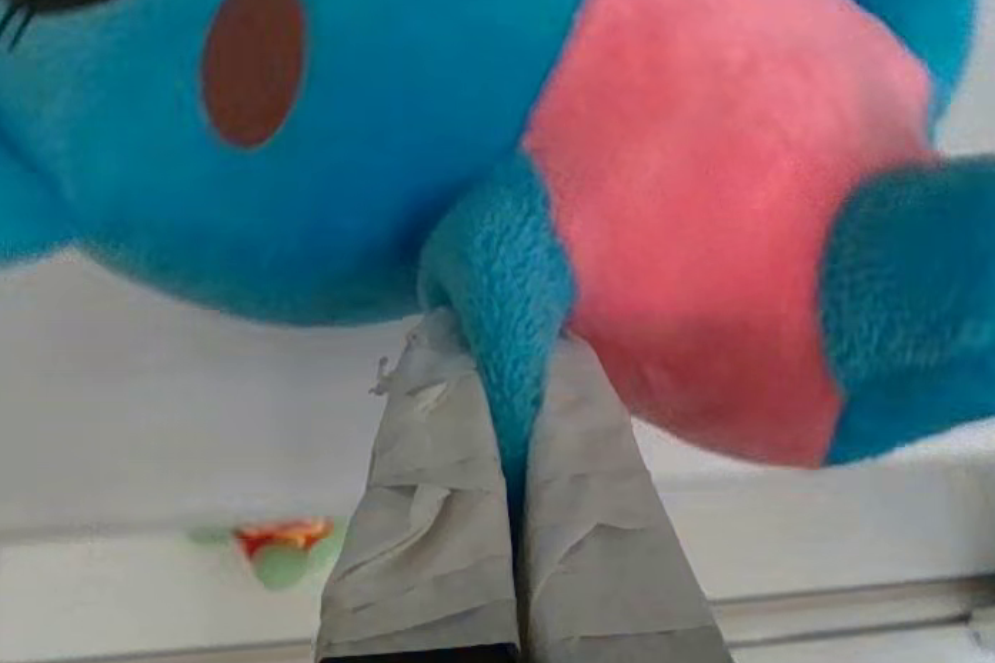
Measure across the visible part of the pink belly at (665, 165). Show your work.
True size ≈ 3.7 cm
Edge pixels: (533, 117), (830, 225)
Apparent size = √((830 − 533)² + (225 − 117)²) = 316 px
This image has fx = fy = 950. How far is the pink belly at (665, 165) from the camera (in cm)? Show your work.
Depth = focal length × true size ÷ apparent size = 950 × 3.7 ÷ 316 = 11.1 cm
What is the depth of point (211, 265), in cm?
12.3
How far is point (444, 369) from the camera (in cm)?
11.3
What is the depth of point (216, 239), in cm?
12.0
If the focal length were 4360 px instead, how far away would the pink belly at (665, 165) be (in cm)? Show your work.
Depth = focal length × true size ÷ apparent size = 4360 × 3.7 ÷ 316 = 51.1 cm
